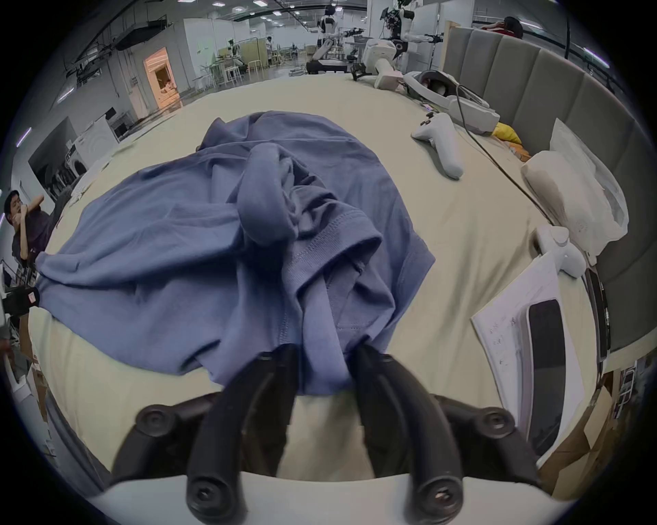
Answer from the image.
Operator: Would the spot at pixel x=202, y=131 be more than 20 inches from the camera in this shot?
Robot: no
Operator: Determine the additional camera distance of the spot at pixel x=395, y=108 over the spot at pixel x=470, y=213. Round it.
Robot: The spot at pixel x=395, y=108 is 5 inches farther back.
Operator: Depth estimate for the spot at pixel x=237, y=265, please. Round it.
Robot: Around 5 inches.
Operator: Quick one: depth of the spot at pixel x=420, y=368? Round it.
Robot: 4 inches.
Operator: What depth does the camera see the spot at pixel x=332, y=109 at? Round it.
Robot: It's 11 inches away.
